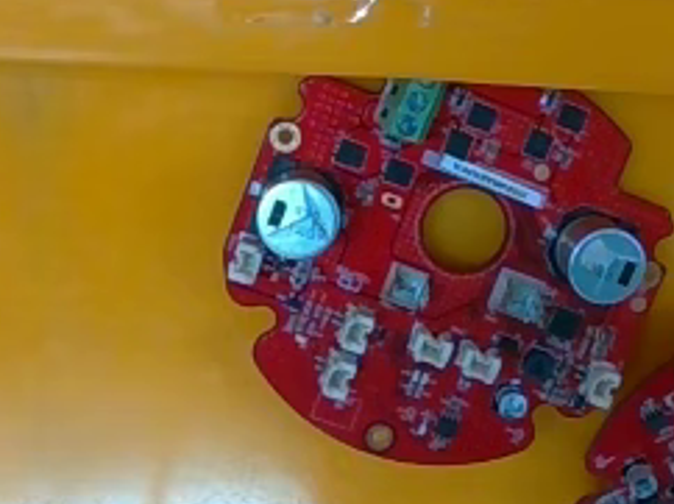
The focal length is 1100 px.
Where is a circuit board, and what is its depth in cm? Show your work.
Position in the image: (330, 221)
Edges: (225, 260), (656, 287)
Apparent span = √((656 - 225)² + (287 - 260)²) = 432 px
Physical span ≈ 9.3 cm
Depth = focal length × physical span / apparent span = 1100 × 9.3 / 432 = 23.7 cm
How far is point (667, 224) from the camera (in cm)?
23.8
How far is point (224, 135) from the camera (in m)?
0.23
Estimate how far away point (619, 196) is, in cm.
23.3
